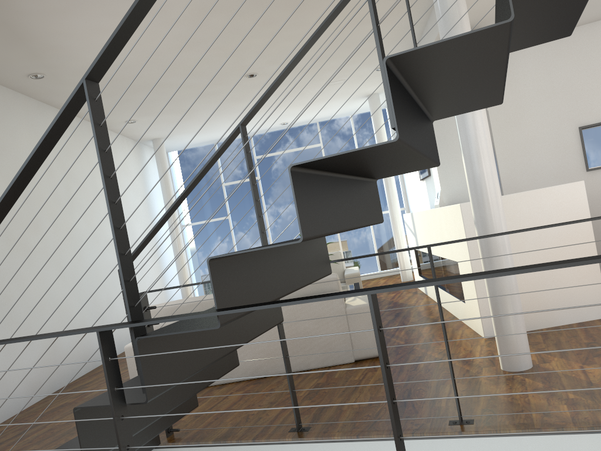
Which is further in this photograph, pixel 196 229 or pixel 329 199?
pixel 196 229

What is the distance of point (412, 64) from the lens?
1.13 m

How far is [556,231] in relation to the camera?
3.16 m

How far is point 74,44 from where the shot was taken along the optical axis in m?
3.56

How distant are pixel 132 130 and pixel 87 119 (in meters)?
0.81

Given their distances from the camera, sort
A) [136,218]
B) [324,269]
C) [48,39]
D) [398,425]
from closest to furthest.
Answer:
[398,425], [324,269], [48,39], [136,218]

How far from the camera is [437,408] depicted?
2231mm

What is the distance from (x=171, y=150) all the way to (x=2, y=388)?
4.82 m

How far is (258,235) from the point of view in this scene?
7776 millimetres

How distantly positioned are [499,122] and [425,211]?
1.28 m

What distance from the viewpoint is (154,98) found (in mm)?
5097

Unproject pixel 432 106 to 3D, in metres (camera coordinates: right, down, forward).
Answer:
(0.42, -0.42, 1.63)

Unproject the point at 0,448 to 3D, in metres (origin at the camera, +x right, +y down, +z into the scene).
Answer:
(-1.63, 1.14, 2.82)

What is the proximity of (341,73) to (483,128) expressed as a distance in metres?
3.19

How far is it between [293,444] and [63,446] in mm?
942

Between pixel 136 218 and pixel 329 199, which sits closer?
pixel 329 199

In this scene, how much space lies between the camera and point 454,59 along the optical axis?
1.14m

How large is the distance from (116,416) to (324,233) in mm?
681

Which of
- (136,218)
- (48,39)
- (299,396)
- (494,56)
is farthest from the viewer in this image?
(136,218)

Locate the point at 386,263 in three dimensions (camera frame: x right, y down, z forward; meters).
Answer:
(1.26, 0.37, 7.65)

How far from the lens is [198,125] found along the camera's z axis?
21.4ft

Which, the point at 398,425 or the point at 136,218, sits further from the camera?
the point at 136,218

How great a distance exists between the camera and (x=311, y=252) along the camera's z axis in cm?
190
